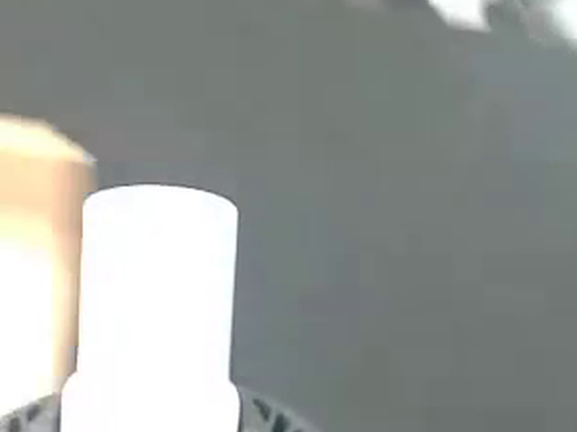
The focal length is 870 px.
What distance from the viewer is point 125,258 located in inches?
4.55

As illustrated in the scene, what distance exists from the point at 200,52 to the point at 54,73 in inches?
3.01

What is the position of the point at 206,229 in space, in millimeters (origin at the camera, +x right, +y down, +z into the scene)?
(-11, 2, 121)

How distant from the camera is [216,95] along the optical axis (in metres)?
0.445

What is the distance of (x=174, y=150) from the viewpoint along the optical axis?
0.423 m

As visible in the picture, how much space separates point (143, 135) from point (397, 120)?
130 mm

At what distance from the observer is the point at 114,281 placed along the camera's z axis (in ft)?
0.381

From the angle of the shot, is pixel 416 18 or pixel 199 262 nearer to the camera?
pixel 199 262

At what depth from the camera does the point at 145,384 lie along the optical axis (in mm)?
115

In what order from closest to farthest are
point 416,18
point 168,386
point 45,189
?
point 168,386
point 45,189
point 416,18

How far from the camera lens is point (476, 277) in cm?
41.4

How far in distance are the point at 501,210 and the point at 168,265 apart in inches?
13.49

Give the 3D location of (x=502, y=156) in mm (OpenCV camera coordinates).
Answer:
(106, -29, 456)

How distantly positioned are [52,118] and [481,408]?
23.9 centimetres

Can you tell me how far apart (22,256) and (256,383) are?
0.117 meters

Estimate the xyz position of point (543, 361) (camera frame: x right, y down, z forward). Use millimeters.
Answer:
(111, 65, 396)

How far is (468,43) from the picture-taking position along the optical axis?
0.493m

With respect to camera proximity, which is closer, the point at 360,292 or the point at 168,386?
the point at 168,386

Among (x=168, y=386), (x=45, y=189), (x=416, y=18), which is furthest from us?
(x=416, y=18)

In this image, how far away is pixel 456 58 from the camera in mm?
486

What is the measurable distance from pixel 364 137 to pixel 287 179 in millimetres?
49

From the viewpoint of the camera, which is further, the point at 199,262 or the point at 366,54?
the point at 366,54

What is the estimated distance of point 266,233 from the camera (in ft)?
1.334
